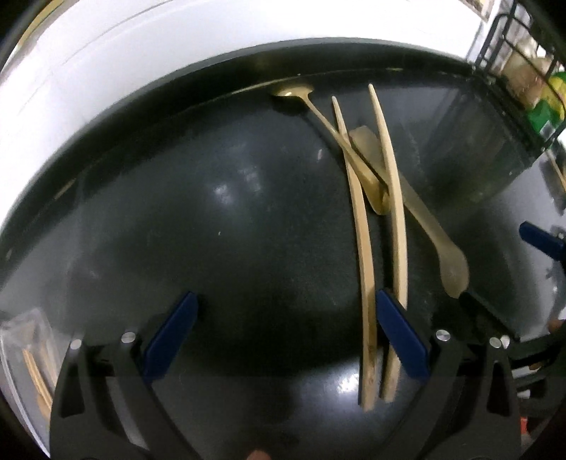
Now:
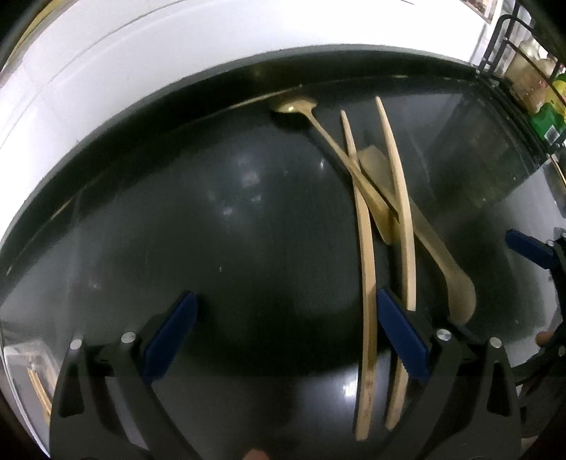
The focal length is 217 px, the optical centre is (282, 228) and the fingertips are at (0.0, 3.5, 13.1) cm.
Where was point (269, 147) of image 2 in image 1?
[268, 129]
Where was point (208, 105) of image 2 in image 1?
[211, 91]
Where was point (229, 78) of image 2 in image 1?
[231, 66]
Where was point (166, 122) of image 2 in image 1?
[170, 107]
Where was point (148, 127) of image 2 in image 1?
[153, 111]
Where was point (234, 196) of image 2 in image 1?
[234, 181]
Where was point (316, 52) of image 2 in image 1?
[315, 44]
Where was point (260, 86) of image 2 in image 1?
[261, 74]
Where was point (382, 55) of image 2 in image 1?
[379, 48]
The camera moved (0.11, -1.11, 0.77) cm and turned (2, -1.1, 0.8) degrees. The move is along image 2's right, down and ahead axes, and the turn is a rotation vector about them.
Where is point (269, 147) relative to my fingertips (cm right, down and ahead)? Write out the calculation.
Match in image 1: (268, 129)
Lens distortion: small
Corrected for the turn = (268, 129) rotated by (-2, 1.1, -0.8) degrees = (271, 138)
Disparity in y = 138 - 147 = -9 px, too small to triangulate
Depth ≈ 15.2 cm
Right of the camera ≈ -1.0 cm
Down from the camera ≈ -6.0 cm
Offset = (right, down, depth) - fingertips = (-1.0, -6.0, 15.2) - (0.0, 3.5, 13.1) = (-1.0, -9.5, 2.1) cm
Between the fingers? no
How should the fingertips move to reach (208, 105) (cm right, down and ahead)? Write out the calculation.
Match in image 1: (211, 91)
Lens distortion: too large to triangulate
Depth ≈ 16.2 cm
Right of the camera ≈ -6.6 cm
Down from the camera ≈ -10.9 cm
Offset = (right, down, depth) - fingertips = (-6.6, -10.9, 16.2) - (0.0, 3.5, 13.1) = (-6.6, -14.4, 3.1) cm
Between the fingers? no
